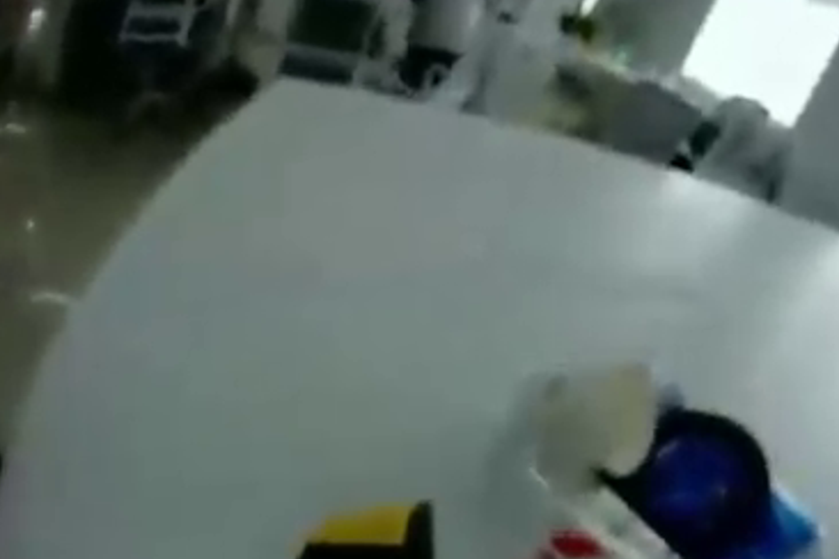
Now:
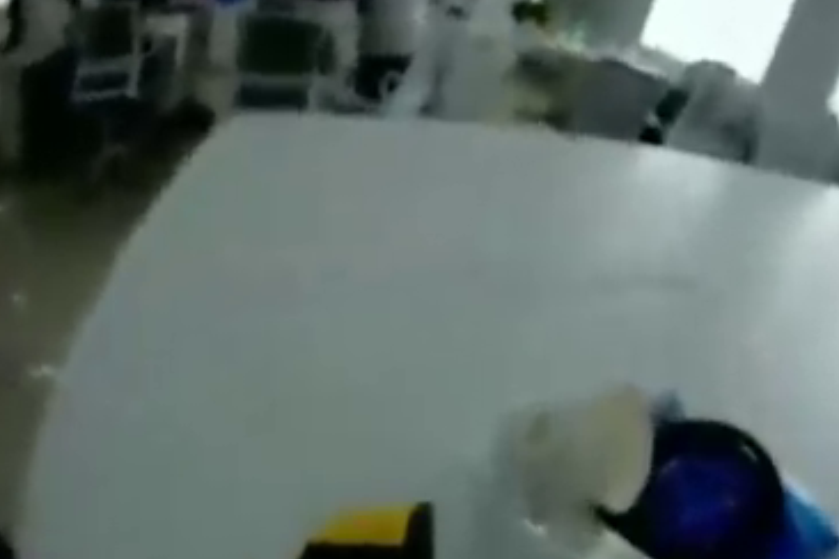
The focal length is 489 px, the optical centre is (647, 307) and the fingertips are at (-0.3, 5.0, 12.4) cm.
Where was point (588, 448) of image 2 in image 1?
[597, 415]
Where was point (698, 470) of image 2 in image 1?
[695, 451]
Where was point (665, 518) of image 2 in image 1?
[661, 494]
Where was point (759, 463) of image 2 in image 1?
[752, 456]
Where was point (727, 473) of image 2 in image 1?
[722, 457]
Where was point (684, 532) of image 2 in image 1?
[676, 509]
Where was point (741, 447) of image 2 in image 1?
[737, 439]
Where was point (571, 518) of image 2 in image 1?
[575, 476]
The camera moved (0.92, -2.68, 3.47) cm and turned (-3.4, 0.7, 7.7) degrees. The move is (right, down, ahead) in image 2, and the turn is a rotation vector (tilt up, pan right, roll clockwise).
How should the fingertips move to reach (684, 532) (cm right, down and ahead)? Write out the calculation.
In image 1: (676, 509)
Lens distortion: too large to triangulate
Depth ≈ 28.8 cm
Right of the camera ≈ 2.4 cm
Down from the camera ≈ 14.4 cm
From the fingertips = (right, down, depth) − fingertips = (2.4, 14.4, 28.8) − (-0.3, 5.0, 12.4) = (2.7, 9.4, 16.4) cm
Between the fingers? no
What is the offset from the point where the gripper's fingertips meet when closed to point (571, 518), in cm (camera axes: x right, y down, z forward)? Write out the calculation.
In image 1: (575, 476)
Lens distortion: too large to triangulate
Depth ≈ 26.3 cm
Right of the camera ≈ -4.4 cm
Down from the camera ≈ 12.3 cm
From the fingertips = (right, down, depth) − fingertips = (-4.4, 12.3, 26.3) − (-0.3, 5.0, 12.4) = (-4.1, 7.3, 13.9) cm
Between the fingers? no
